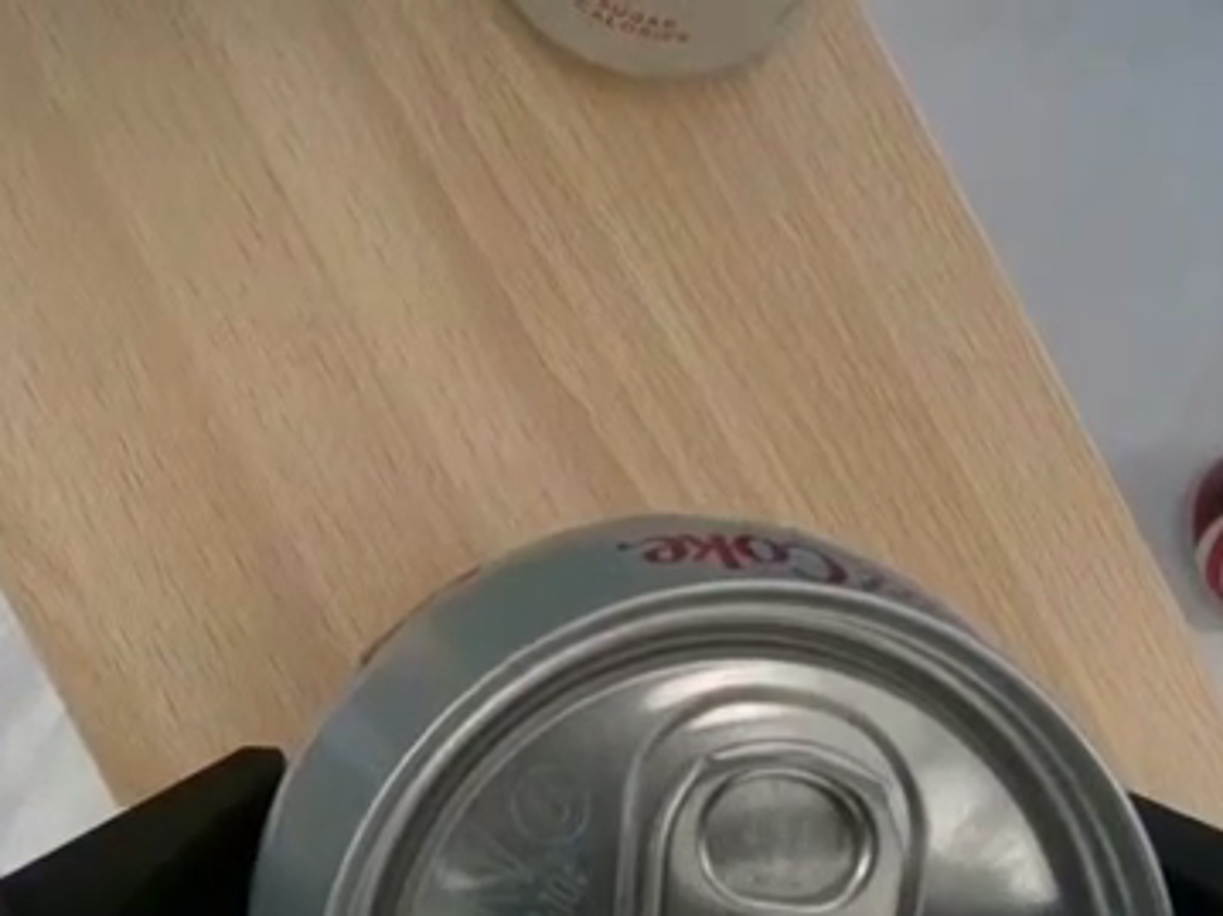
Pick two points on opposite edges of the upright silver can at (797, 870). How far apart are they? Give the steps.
Actual size ≈ 6.3 cm
Edges: (257, 870), (1156, 870)
Apparent size = 1156 - 257 = 899 px
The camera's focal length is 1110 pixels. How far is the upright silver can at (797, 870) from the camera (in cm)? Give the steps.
Depth = focal length · actual size / apparent size = 1110 · 6.3 / 899 = 7.8 cm
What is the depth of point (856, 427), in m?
0.212
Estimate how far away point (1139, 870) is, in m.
0.074
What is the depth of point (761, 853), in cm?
7.3
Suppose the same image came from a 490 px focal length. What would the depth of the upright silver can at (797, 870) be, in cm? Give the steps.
Depth = focal length · actual size / apparent size = 490 · 6.3 / 899 = 3.4 cm
